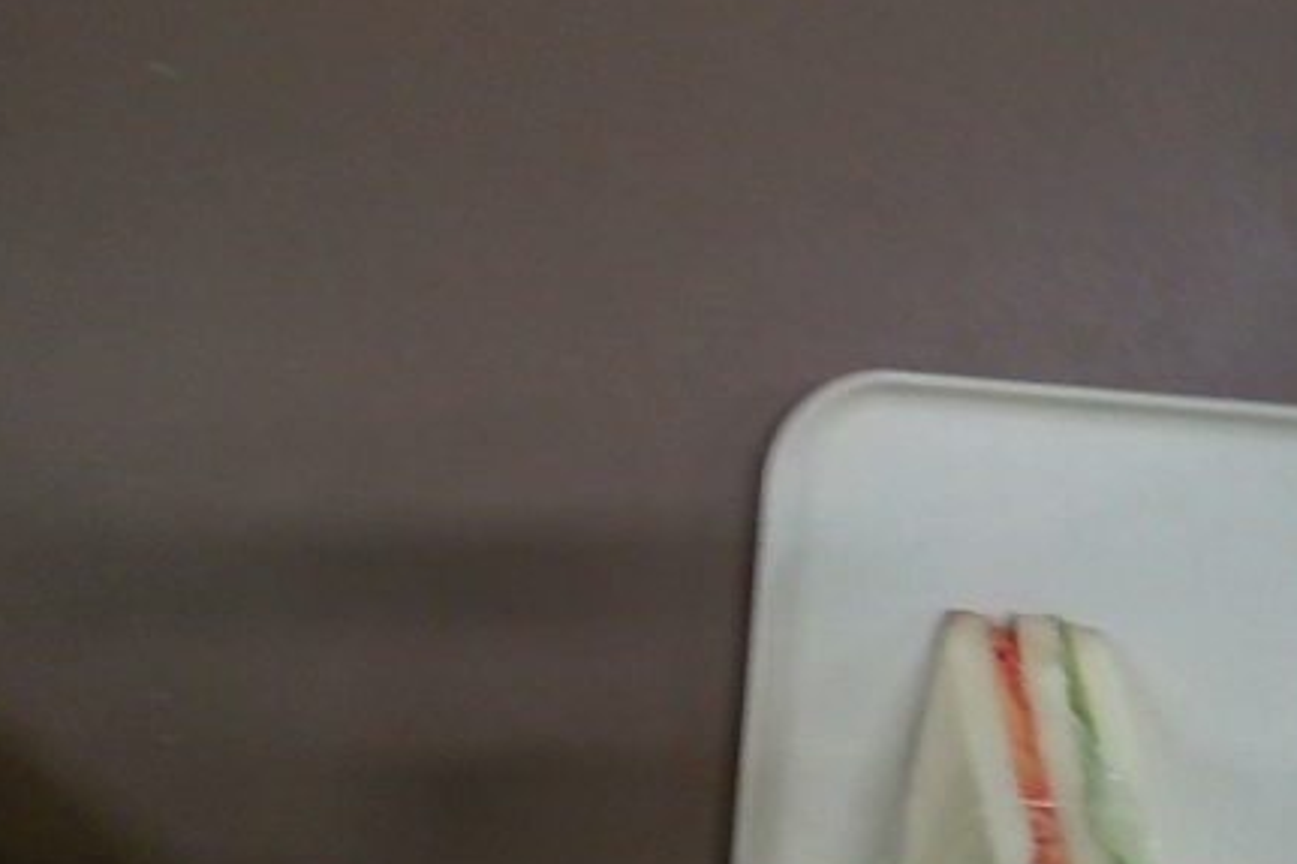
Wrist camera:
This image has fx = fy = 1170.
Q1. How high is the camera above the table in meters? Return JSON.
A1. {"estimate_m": 0.345}

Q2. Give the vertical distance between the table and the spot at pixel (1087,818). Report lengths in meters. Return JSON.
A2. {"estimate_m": 0.050}

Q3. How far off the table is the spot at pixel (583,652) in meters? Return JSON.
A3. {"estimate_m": 0.000}

